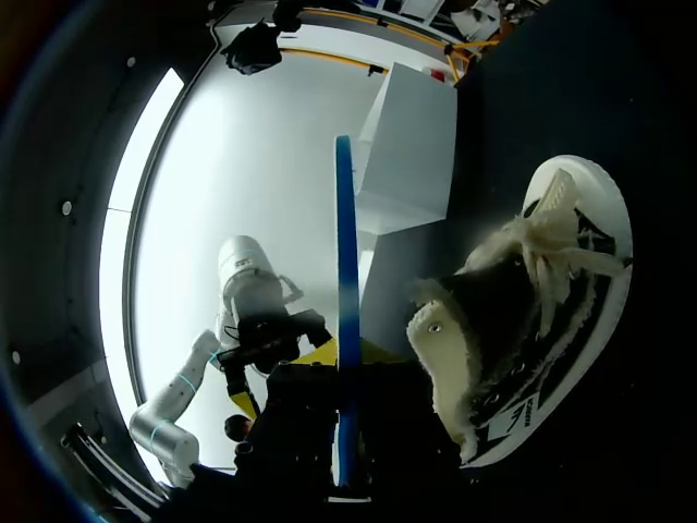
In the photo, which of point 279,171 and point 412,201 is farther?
point 279,171

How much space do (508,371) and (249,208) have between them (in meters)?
1.65

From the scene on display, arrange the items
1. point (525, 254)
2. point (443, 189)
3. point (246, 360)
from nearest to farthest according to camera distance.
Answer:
point (525, 254) → point (246, 360) → point (443, 189)

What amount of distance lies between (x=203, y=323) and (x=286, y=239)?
0.94 meters

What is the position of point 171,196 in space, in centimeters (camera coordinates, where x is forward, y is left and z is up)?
(138.3, 142.9, 49.9)

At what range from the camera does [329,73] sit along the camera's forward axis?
4.637 ft

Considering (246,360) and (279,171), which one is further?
(279,171)

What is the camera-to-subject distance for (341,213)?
0.296 feet

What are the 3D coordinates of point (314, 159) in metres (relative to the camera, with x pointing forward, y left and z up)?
(1.497, 0.251, 0.697)

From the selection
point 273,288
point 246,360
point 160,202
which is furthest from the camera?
point 160,202

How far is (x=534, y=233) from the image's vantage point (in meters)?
0.08

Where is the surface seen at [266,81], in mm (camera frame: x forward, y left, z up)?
(1393, 696, 1478)

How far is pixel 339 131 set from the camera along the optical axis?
1490mm

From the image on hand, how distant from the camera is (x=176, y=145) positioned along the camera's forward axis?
4.437 feet

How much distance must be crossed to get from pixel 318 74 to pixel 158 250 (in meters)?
1.93

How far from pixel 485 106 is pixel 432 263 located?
10.63 inches

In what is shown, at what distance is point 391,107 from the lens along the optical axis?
12.23 inches

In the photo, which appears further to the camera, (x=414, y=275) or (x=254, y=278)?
(x=414, y=275)

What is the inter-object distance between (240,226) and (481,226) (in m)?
1.56

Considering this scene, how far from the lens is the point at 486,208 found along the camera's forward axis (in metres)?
0.24

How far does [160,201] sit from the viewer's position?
136.8 cm

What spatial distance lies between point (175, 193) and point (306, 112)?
47.42 inches

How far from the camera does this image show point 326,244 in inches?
61.44
